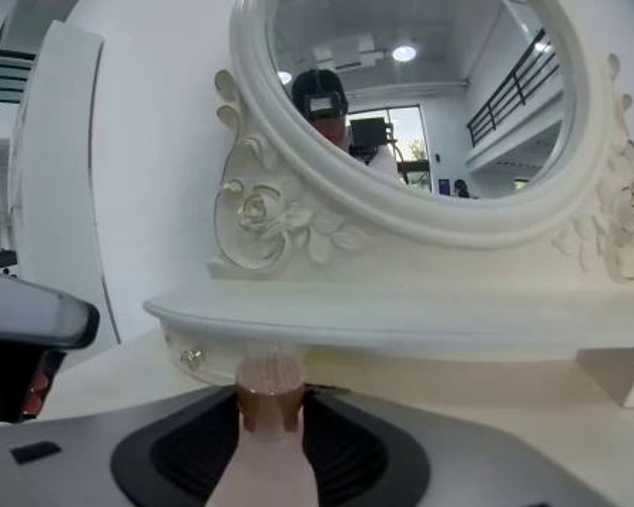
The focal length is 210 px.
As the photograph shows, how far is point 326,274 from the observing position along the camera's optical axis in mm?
271

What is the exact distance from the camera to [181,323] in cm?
17.1

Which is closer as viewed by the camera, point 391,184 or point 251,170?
point 391,184

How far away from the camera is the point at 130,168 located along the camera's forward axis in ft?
1.393

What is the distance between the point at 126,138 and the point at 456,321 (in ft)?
2.550

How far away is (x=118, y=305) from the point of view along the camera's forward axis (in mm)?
529

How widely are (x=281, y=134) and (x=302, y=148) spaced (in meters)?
0.035

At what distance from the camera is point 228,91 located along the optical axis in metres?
0.262

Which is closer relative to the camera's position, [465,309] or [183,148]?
[465,309]

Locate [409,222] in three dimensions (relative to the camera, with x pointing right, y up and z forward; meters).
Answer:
(0.097, 0.033, 0.226)

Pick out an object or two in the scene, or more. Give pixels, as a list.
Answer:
- small container [269, 479]

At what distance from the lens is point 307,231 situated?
26.9cm

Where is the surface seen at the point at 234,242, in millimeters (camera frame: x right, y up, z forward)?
(-118, 17, 296)

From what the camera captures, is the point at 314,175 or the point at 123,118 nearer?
the point at 314,175

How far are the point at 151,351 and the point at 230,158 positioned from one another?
31.8cm

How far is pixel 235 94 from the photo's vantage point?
0.260 meters

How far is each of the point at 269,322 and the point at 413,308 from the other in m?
0.128

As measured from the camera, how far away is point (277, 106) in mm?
242
